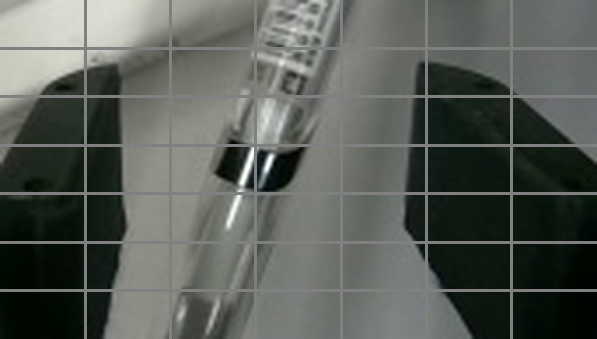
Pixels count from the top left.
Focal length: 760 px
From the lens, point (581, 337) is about 7.7 cm away.
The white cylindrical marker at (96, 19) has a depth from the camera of 14.4 cm.
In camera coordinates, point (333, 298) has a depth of 16.4 cm.
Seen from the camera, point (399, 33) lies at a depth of 16.9 cm.
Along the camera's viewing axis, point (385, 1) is 16.9 cm out.
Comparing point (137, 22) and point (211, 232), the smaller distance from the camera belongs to point (211, 232).
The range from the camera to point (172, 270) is 16.3 cm.
